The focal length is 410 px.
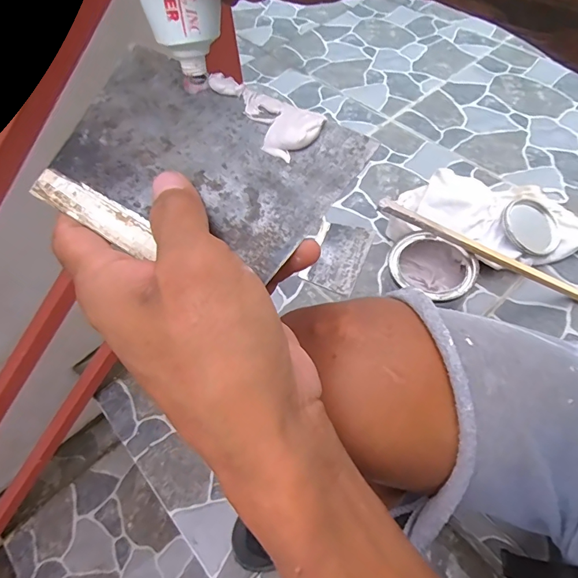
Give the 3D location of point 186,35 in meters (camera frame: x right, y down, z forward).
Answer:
(-0.044, -0.109, 0.177)

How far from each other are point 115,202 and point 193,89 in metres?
0.065

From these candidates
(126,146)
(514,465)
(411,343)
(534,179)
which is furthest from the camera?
(534,179)

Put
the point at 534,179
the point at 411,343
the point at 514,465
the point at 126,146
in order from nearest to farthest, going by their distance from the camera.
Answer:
the point at 126,146 → the point at 411,343 → the point at 514,465 → the point at 534,179

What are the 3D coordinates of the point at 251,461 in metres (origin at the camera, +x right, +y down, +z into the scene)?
(-0.012, 0.054, 0.130)

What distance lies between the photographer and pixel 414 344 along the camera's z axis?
214 mm

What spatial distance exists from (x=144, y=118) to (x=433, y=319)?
0.176 metres

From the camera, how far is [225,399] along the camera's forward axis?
0.418 feet

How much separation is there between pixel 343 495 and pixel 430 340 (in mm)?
101

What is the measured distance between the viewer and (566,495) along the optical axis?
0.928 feet

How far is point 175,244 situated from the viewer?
0.442ft

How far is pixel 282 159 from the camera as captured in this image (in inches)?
6.93

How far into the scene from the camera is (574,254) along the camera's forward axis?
631mm

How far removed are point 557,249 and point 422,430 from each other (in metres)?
0.553

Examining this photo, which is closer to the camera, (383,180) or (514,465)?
(514,465)

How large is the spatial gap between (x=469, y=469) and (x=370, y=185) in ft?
1.970

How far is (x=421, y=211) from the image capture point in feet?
2.083

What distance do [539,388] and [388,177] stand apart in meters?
0.568

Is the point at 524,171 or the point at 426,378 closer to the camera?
the point at 426,378

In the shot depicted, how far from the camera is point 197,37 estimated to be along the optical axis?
179mm

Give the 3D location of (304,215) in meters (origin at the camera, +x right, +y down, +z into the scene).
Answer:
(0.006, -0.030, 0.166)

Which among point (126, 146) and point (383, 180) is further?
point (383, 180)

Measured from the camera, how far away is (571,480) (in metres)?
0.272
